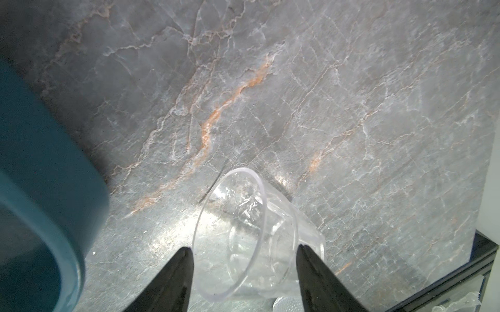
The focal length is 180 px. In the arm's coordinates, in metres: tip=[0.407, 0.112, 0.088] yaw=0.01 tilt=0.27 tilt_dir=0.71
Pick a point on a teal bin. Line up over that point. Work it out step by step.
Teal bin: pixel (54, 202)
Where the gripper would land: (225, 186)
Offset right in the image ≈ -0.083 m
Offset up in the image ≈ 0.035 m (measured parallel to the ground, though from here the point appears below the landing spot)
Image right, in the arm's axes = (cos(yaw), sin(yaw)) = (cos(0.01), sin(0.01)) = (1.000, 0.010)
Image up, in the arm's axes = (-sin(yaw), cos(yaw)) = (-0.010, 1.000)
Move = offset right × image right + offset up × image up = -0.083 × (1.000, 0.010) + 0.035 × (-0.010, 1.000) = (-0.083, 0.034) m
Target = tip + move = (0.407, 0.112) + (-0.083, 0.034) = (0.324, 0.146) m
Distance to move = √((-0.083)² + 0.034²) = 0.090 m
Lined up before moving (within 0.02 m)? 0.090 ≥ 0.02, so no
